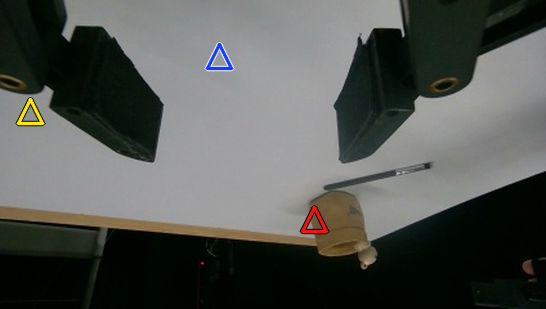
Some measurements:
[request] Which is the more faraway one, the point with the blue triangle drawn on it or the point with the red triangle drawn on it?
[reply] the point with the red triangle drawn on it
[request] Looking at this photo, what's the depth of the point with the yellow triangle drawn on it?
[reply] 8.5 inches
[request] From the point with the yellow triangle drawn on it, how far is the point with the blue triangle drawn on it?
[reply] 6.1 inches
